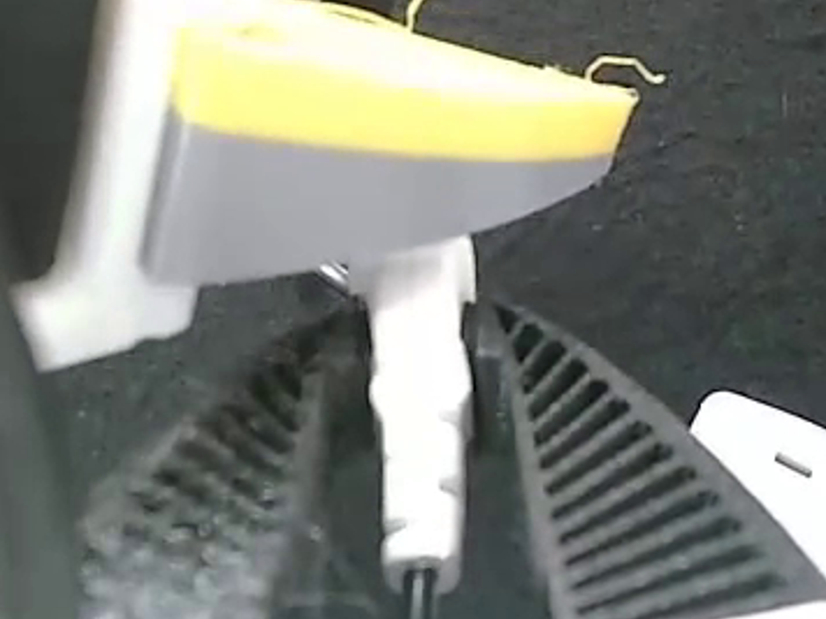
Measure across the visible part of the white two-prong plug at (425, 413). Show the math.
Physical size ≈ 1.1 cm
Opposite edges: (374, 413), (472, 413)
Apparent size = 472 - 374 = 98 px
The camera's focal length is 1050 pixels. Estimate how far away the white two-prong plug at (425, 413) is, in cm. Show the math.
Distance = focal length × physical size / apparent size = 1050 × 1.1 / 98 = 11.8 cm
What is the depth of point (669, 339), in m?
0.214
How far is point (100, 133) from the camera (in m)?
0.095
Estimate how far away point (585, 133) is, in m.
0.126
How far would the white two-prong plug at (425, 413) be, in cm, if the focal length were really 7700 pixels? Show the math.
Distance = focal length × physical size / apparent size = 7700 × 1.1 / 98 = 86.4 cm
